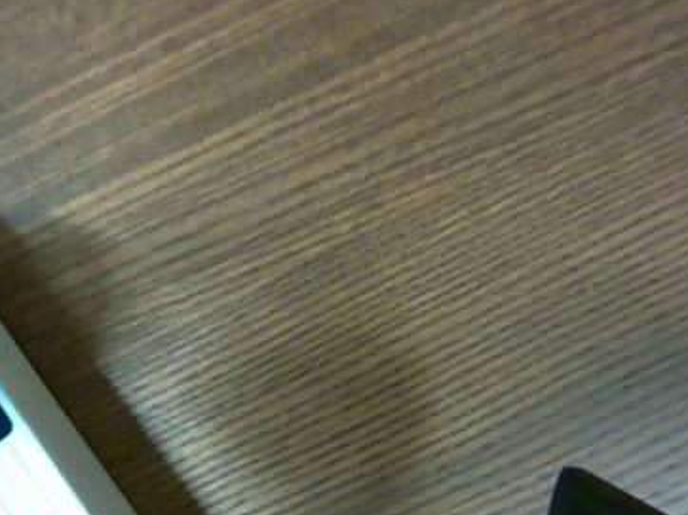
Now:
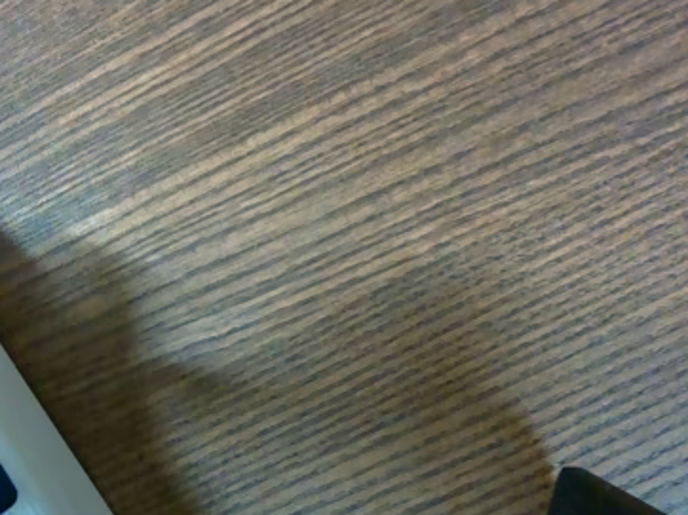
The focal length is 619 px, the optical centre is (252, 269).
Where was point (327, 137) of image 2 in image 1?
[269, 138]
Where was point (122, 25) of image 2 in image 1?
[100, 41]
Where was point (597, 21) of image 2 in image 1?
[478, 53]
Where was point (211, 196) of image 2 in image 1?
[174, 185]
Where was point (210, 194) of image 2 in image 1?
[172, 183]
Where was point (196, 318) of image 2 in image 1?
[160, 285]
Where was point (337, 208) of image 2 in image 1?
[276, 195]
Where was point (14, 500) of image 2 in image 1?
[9, 430]
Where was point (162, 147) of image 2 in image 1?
[133, 143]
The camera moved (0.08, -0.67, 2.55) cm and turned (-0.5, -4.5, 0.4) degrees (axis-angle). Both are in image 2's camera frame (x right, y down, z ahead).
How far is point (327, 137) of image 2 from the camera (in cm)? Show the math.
Match in image 1: (269, 138)
Lens distortion: small
Without the rotation = (269, 138) rotated by (0.5, 4.5, -0.4) degrees = (317, 131)
Parallax in x = 317 − 327 = -10 px
Pixels from centre = 317 − 252 = 65 px
Depth = (focal length × move right − pixels from centre × move ahead) ÷ parallax = (619 × 0.08 − 65 × 2.55) ÷ (-10) = (49.52 − 165.75) ÷ (-10) = -116.23 ÷ (-10) = 11.6 cm
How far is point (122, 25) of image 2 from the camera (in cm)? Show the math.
Match in image 1: (100, 41)
Lens distortion: small
Without the rotation = (100, 41) rotated by (0.5, 4.5, -0.4) degrees = (149, 39)
Parallax in x = 149 − 122 = 27 px
Pixels from centre = 149 − 252 = -103 px
Depth = (focal length × move right − pixels from centre × move ahead) ÷ parallax = (619 × 0.08 − (-103) × 2.55) ÷ 27 = (49.52 − (-262.65)) ÷ 27 = 312.17 ÷ 27 = 11.6 cm
